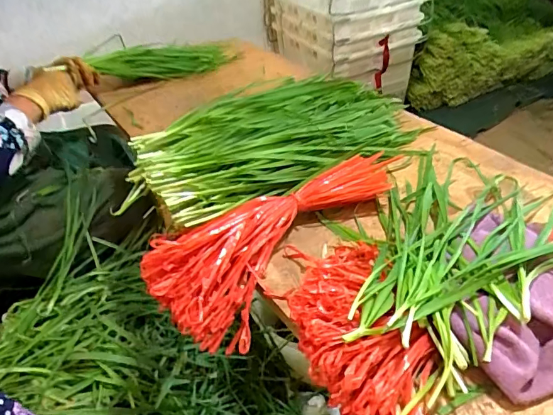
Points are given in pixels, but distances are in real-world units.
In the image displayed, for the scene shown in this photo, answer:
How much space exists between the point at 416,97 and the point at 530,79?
74.5 centimetres

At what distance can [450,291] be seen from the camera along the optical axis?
0.422m

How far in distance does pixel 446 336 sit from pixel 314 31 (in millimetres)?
1984

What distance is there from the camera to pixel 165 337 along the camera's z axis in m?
0.814

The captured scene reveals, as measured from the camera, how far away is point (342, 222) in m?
0.607

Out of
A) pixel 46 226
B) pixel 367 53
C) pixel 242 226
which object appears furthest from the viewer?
pixel 367 53

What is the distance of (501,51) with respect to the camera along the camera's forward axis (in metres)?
2.223

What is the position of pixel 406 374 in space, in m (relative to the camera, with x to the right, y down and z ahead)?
(0.118, 0.152, 0.392)

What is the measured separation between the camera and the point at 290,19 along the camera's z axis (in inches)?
85.19

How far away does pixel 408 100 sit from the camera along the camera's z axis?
2285mm

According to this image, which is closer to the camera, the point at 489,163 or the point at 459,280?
the point at 459,280

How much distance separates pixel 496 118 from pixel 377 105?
148.5cm

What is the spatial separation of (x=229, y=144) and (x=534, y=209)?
448mm

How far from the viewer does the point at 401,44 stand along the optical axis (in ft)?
6.673

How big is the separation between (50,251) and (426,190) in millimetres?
809

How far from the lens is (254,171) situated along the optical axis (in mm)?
611

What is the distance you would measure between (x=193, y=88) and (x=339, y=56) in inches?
41.39

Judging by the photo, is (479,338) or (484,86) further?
(484,86)

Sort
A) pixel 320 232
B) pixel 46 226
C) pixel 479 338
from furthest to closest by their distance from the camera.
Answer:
pixel 46 226 → pixel 320 232 → pixel 479 338

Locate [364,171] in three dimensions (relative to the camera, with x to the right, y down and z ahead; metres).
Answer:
(0.121, -0.050, 0.595)

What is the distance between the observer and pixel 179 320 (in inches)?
18.86

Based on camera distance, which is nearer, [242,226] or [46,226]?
[242,226]

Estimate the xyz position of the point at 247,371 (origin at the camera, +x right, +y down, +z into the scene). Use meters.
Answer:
(-0.057, 0.327, 0.863)
